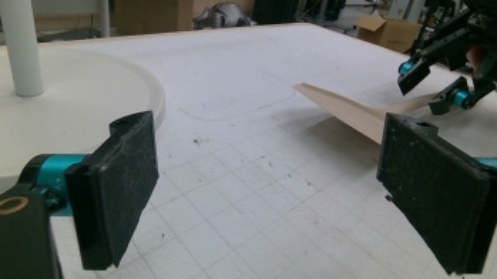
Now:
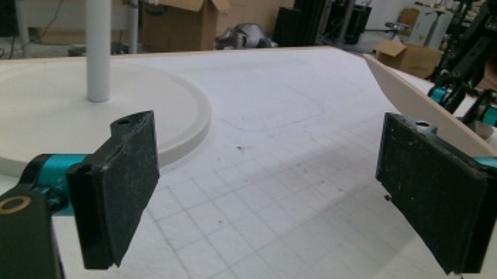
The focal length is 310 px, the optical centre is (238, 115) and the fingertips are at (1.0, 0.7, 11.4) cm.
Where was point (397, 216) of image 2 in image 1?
[372, 211]
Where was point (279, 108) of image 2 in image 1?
[246, 93]
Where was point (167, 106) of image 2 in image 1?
[114, 97]
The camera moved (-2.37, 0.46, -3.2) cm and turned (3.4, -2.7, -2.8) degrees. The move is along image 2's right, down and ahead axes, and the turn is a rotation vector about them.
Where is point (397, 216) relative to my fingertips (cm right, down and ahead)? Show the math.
In image 1: (372, 211)
Lens distortion: small
Without the rotation = (372, 211) rotated by (-3.4, 2.7, 2.8) degrees = (387, 241)
Parallax in y = 241 - 216 = 25 px
Pixels from centre = 241 - 115 = 126 px
Depth = (focal length * move down - pixels from centre * move ahead) / parallax = (310 * 0.46 - 126 * (-3.2)) / 25 = (142.6 - (-403.2)) / 25 = 545.8 / 25 = 21.8 cm
Right of the camera ≈ 11.3 cm
Down from the camera ≈ 7.2 cm
From the fingertips = (right, down, depth) - fingertips = (11.3, 7.2, 21.8) - (1.0, 0.7, 11.4) = (10.3, 6.5, 10.4) cm
Between the fingers? no
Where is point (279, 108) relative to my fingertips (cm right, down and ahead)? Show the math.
In image 1: (246, 93)
Lens distortion: small
Without the rotation = (246, 93) rotated by (-3.4, 2.7, 2.8) degrees = (261, 112)
Parallax in x = 261 - 279 = -18 px
Pixels from centre = 261 - 238 = 23 px
Depth = (focal length * move right - pixels from centre * move ahead) / parallax = (310 * (-2.37) - 23 * (-3.2)) / (-18) = (-734.7 - (-73.6)) / (-18) = -661.1 / (-18) = 36.7 cm
Right of the camera = (x - centre x) * depth / focal length = (279 - 238) * 36.7 / 310 = 4.9 cm
Down from the camera = (y - centre y) * depth / focal length = (108 - 115) * 36.7 / 310 = -0.8 cm
From the fingertips = (right, down, depth) - fingertips = (4.9, -0.8, 36.7) - (1.0, 0.7, 11.4) = (3.9, -1.5, 25.3) cm
Between the fingers? no
